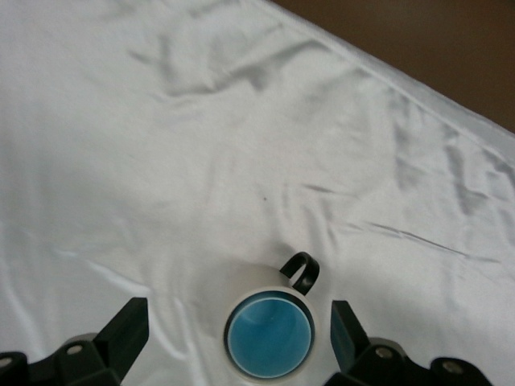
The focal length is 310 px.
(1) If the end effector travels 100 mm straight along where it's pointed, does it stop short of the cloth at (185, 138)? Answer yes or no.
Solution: yes
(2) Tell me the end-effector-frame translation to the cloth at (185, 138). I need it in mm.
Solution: left 73 mm / up 110 mm / forward 192 mm
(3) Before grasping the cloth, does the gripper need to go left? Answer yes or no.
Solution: yes
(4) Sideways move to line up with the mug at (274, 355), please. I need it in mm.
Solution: right 25 mm
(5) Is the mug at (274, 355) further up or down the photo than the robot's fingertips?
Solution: down
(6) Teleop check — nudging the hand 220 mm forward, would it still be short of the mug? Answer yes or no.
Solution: no
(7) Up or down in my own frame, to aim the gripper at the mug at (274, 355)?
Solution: down
